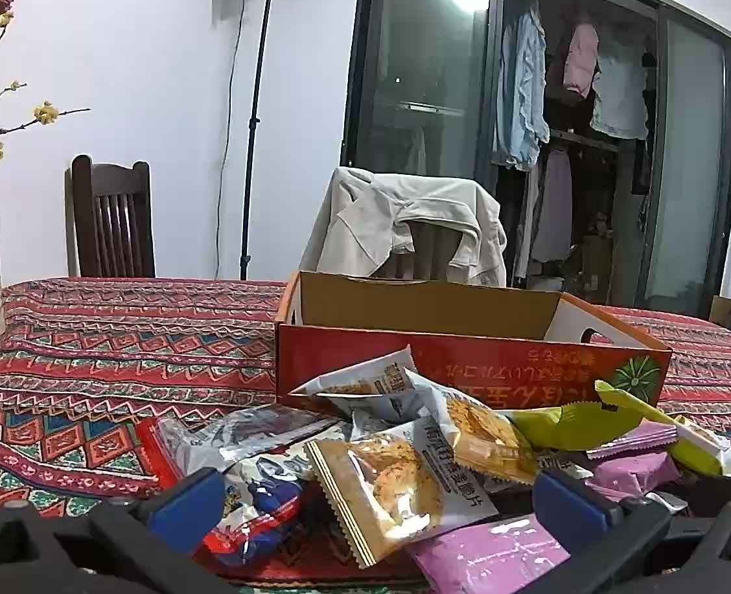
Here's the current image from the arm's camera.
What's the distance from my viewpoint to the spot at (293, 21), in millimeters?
The spot at (293, 21) is at a depth of 1812 mm.
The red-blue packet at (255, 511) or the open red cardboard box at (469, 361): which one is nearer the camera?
When the red-blue packet at (255, 511) and the open red cardboard box at (469, 361) are compared by distance to the camera, the closer is the red-blue packet.
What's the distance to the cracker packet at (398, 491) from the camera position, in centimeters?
From the viewpoint of this photo, the cracker packet at (398, 491) is 20.1 cm away.
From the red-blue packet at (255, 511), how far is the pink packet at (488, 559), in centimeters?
The segment joining the red-blue packet at (255, 511) and the pink packet at (488, 559) has a length of 10.2 cm.
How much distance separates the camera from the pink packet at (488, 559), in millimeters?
The pink packet at (488, 559) has a depth from the camera of 177 mm.
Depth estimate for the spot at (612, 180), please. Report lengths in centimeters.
The depth of the spot at (612, 180) is 372.0 cm.
